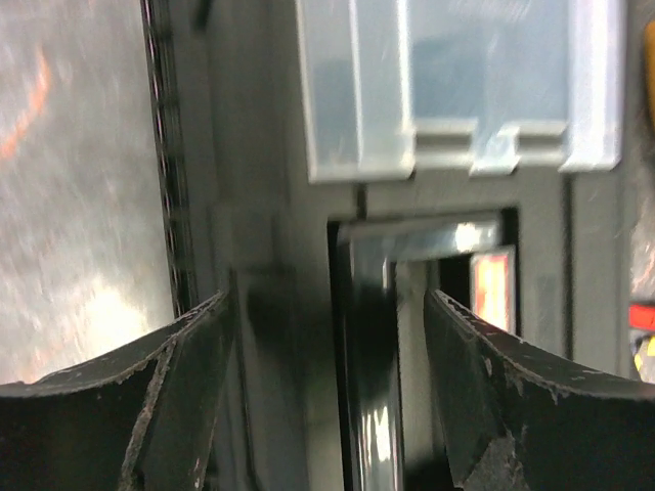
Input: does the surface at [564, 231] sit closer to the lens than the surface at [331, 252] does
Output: no
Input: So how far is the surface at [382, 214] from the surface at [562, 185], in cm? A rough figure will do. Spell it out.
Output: eight centimetres
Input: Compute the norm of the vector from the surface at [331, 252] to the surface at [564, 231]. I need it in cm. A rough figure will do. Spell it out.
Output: ten centimetres
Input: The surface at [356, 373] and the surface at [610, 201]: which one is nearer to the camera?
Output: the surface at [356, 373]
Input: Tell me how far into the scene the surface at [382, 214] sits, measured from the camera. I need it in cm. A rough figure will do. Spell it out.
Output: thirteen centimetres
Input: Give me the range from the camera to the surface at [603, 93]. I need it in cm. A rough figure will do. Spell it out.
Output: sixteen centimetres
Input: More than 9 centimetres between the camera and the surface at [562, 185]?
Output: yes
